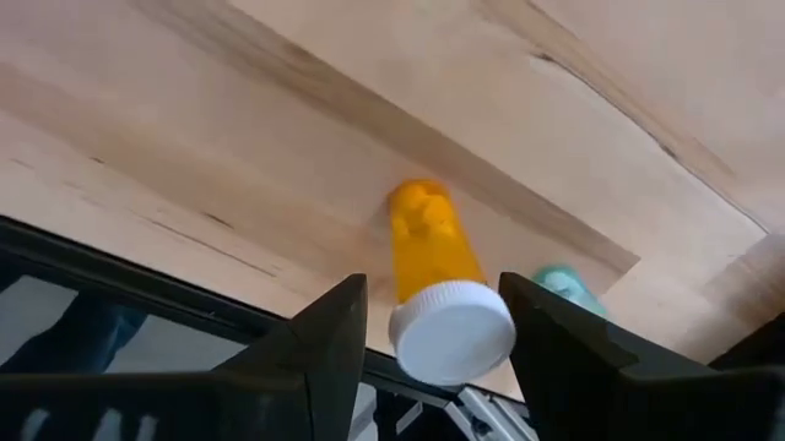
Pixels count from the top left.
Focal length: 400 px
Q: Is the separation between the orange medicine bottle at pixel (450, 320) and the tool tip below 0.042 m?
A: Yes.
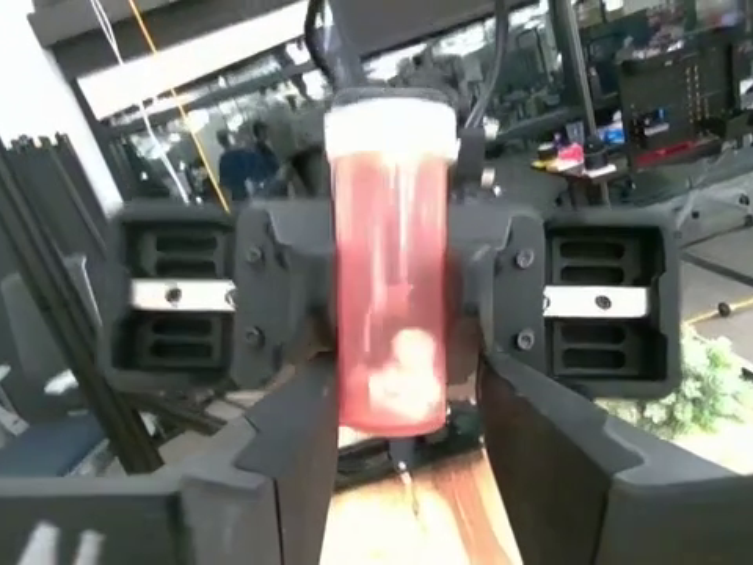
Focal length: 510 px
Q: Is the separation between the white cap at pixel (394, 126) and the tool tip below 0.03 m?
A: No.
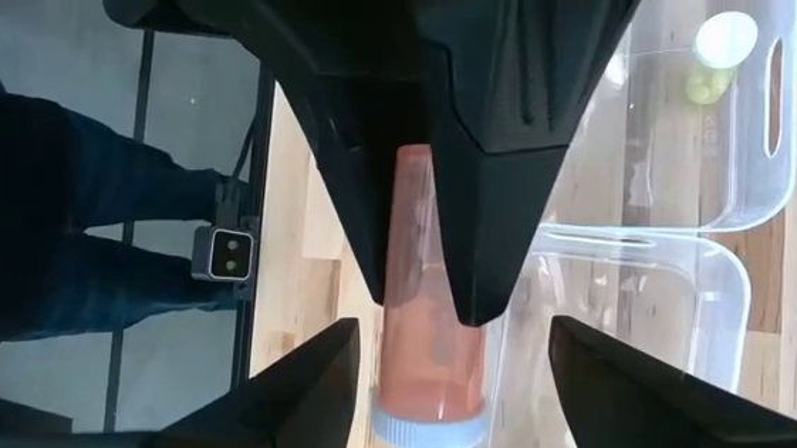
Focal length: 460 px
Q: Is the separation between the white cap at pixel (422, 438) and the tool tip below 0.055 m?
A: Yes.
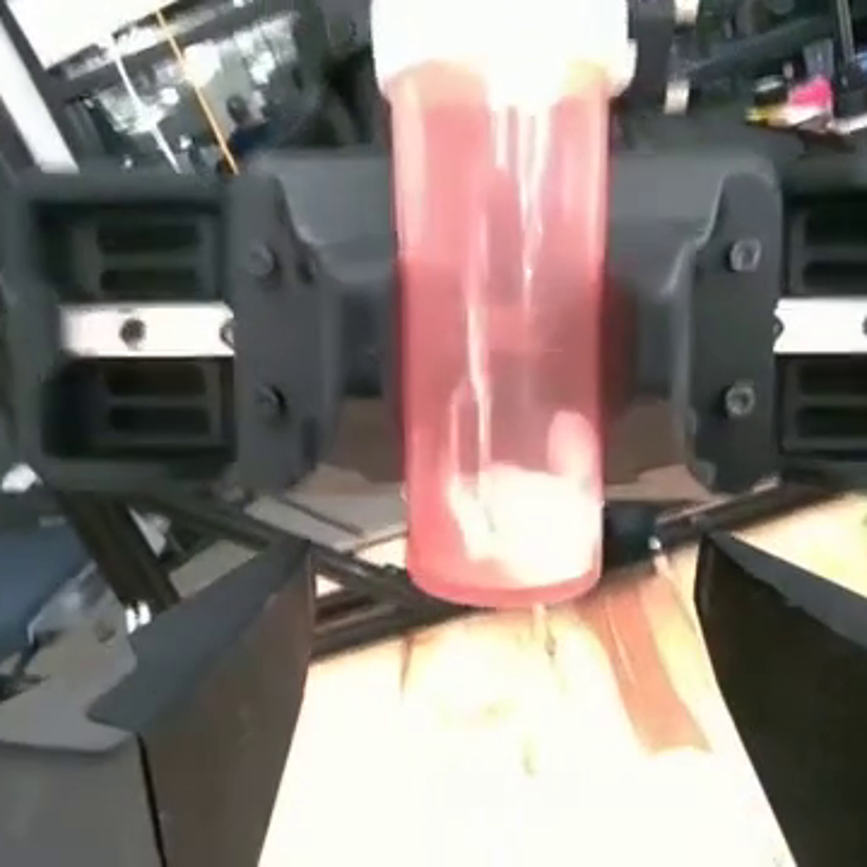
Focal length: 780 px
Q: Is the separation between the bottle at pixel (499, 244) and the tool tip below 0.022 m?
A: No.
